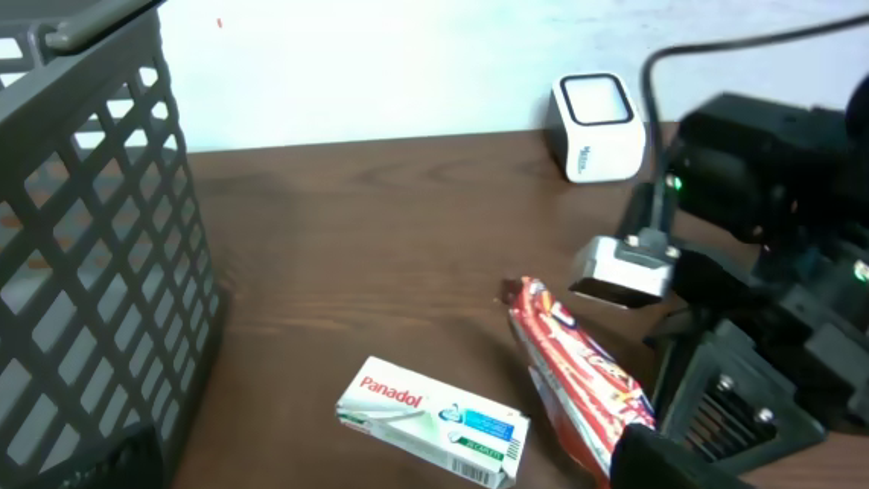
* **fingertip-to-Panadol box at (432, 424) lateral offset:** 3 centimetres right
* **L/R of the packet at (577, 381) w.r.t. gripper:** Right
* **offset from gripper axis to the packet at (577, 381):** 10 centimetres right / 9 centimetres down
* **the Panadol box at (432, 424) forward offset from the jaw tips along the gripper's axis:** 19 centimetres
